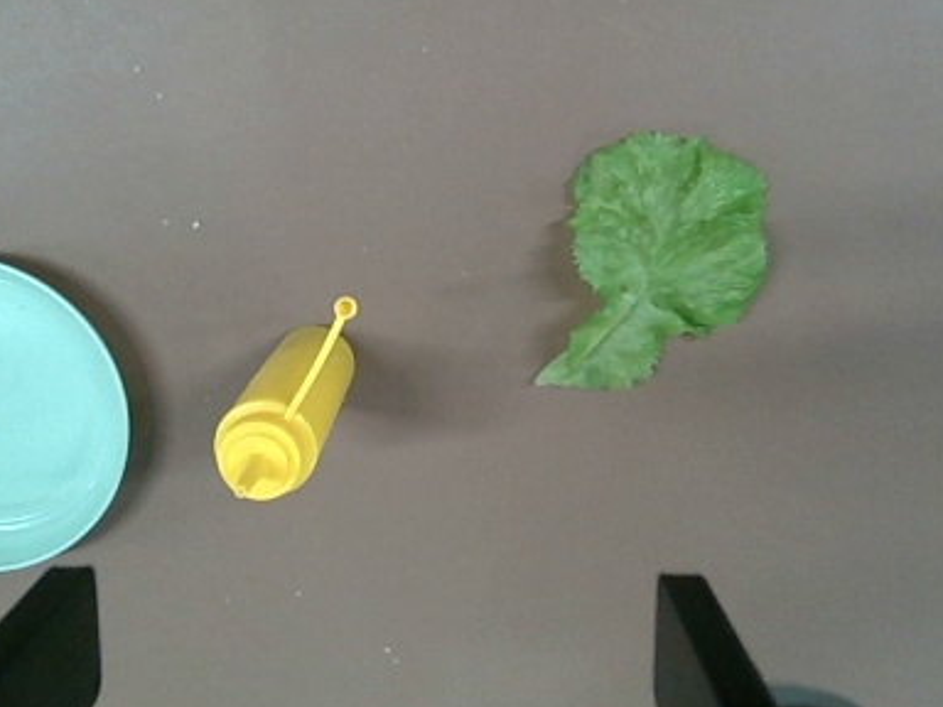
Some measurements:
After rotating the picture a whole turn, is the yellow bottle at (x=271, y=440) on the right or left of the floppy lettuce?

left

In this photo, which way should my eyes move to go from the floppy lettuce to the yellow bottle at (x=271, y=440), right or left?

left

